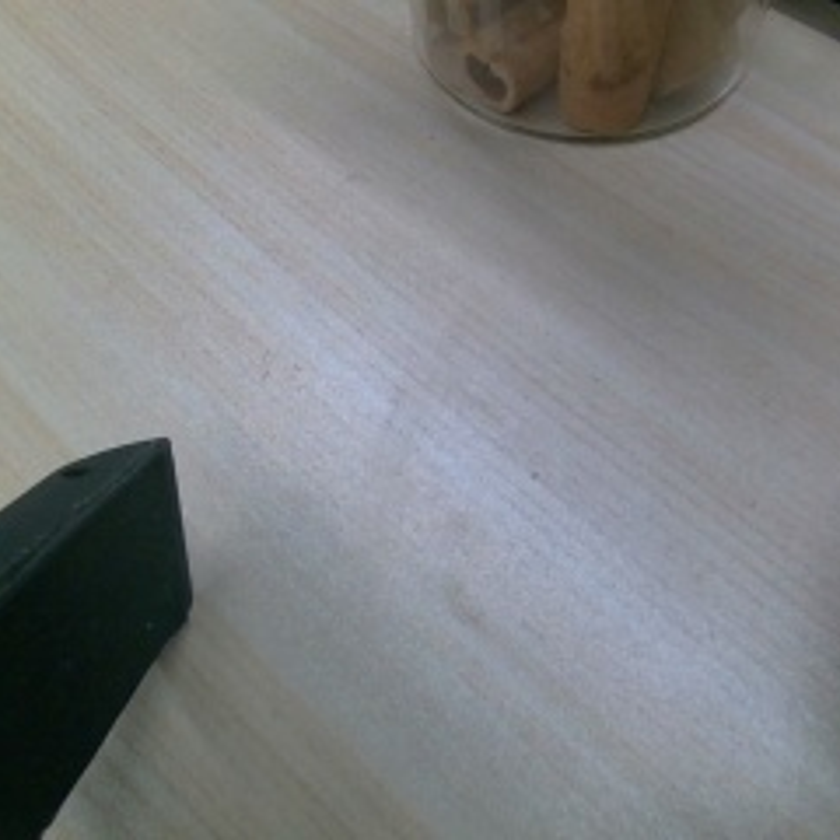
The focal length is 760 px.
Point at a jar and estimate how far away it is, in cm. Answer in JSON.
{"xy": [572, 68], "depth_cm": 12.1}
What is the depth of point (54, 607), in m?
0.061
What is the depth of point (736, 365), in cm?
11.3
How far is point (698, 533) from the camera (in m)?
0.101
